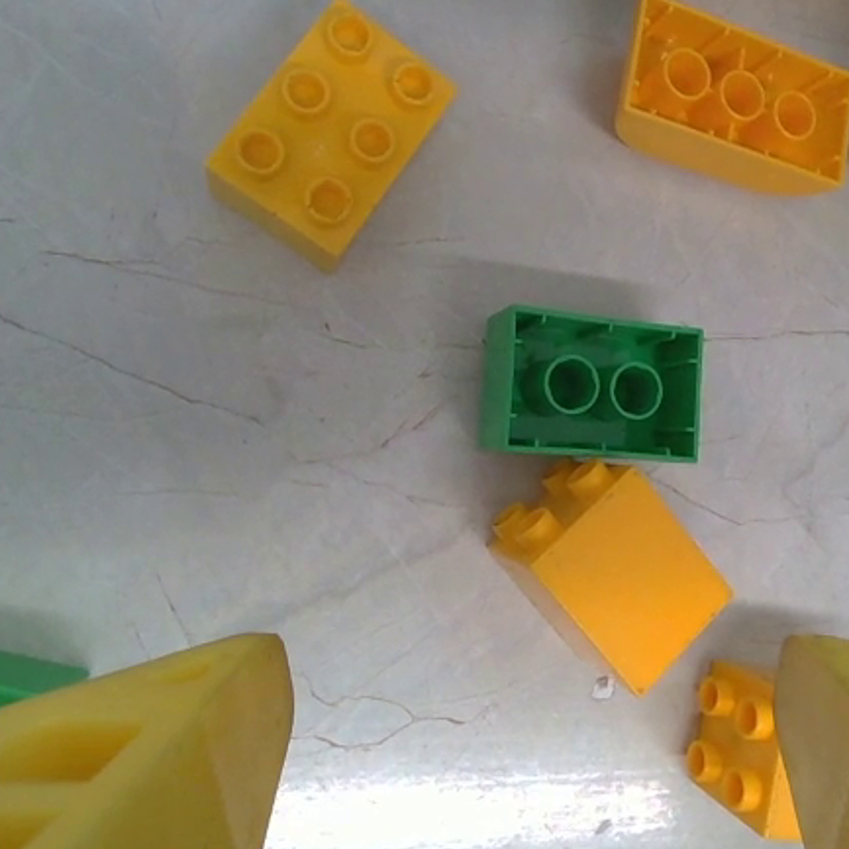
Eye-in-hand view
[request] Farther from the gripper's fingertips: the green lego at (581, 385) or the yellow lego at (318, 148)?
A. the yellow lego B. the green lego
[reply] A. the yellow lego
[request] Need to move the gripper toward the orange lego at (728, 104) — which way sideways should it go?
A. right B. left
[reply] A. right
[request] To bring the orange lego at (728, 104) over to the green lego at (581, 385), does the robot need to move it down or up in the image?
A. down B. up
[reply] A. down
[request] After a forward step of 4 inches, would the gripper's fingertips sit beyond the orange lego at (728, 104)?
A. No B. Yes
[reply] A. No
